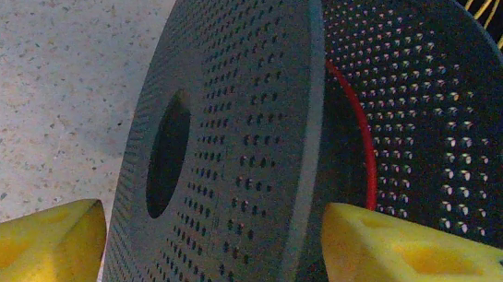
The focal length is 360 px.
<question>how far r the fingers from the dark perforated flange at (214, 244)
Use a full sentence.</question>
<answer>The dark perforated flange at (214, 244) lies roughly 0.012 metres from the fingertips.</answer>
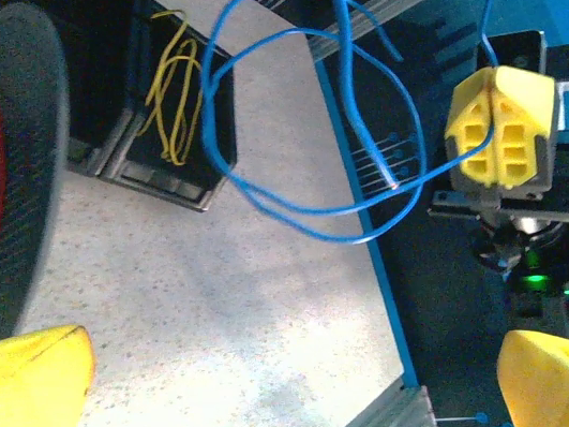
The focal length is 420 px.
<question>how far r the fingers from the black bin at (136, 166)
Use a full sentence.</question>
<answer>The black bin at (136, 166) lies roughly 0.314 metres from the fingertips.</answer>
